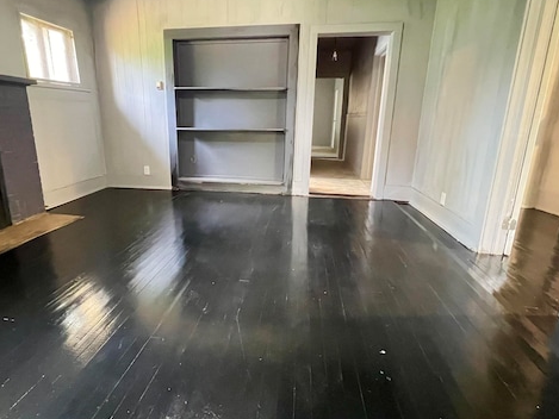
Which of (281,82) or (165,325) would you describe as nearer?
(165,325)

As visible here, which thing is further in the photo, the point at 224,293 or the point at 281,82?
the point at 281,82

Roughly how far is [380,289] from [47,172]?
12.4 ft

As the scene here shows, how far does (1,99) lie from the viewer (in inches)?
109

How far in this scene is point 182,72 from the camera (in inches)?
167

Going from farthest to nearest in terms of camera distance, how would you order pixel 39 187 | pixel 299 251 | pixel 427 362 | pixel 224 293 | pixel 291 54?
pixel 291 54, pixel 39 187, pixel 299 251, pixel 224 293, pixel 427 362

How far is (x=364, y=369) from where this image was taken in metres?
1.53

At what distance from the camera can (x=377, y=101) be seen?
5572mm

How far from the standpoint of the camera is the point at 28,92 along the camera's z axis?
3119 millimetres

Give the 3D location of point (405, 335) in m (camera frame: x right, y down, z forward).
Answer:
(0.65, 0.65, 1.79)

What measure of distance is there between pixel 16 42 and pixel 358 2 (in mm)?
3834

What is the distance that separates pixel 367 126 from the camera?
19.7 feet

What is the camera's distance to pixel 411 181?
169 inches

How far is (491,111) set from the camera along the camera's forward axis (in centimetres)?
270

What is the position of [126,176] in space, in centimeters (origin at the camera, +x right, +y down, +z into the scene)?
(-235, -51, 462)

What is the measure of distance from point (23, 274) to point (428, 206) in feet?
12.8

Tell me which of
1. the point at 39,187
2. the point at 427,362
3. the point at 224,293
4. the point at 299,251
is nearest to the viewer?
the point at 427,362

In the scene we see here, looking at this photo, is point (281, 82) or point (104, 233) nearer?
point (104, 233)

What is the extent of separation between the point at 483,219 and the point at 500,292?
0.74 metres

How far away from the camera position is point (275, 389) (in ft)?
4.50

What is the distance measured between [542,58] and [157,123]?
4.09 meters

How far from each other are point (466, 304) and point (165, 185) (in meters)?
3.91

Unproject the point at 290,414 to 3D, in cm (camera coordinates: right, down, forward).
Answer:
(3, 78, 127)
